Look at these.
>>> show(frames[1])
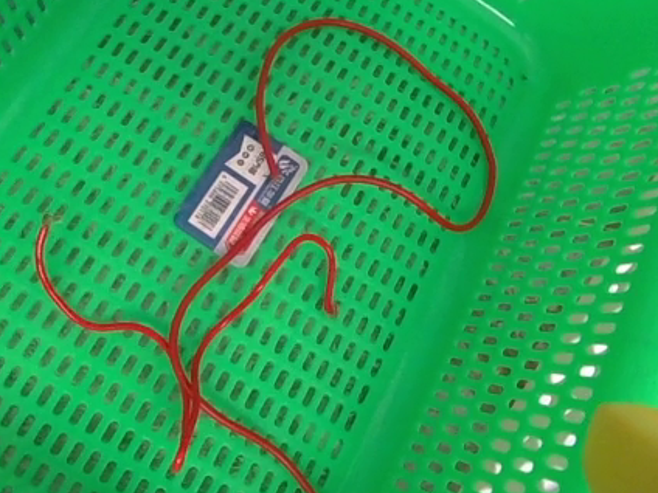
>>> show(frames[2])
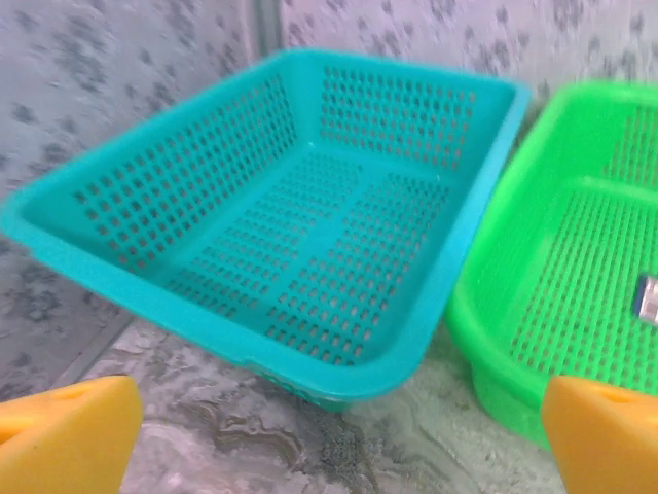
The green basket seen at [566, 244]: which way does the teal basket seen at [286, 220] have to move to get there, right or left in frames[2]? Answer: right
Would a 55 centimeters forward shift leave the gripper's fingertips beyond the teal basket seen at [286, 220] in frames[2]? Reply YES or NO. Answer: YES
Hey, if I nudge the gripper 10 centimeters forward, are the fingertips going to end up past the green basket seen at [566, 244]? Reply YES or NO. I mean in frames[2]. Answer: NO
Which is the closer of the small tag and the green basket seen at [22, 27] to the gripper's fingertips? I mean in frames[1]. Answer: the small tag
